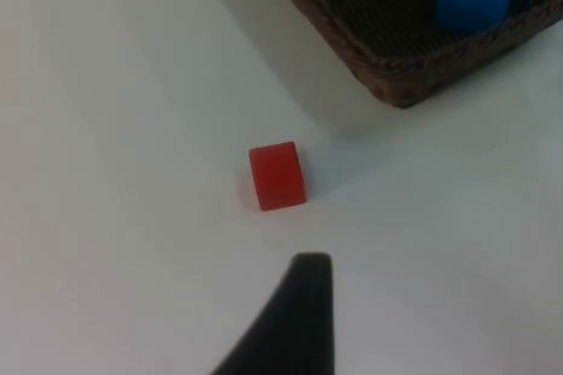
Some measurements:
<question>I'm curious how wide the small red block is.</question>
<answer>2.8 cm</answer>
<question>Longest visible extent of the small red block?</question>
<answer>3.9 cm</answer>
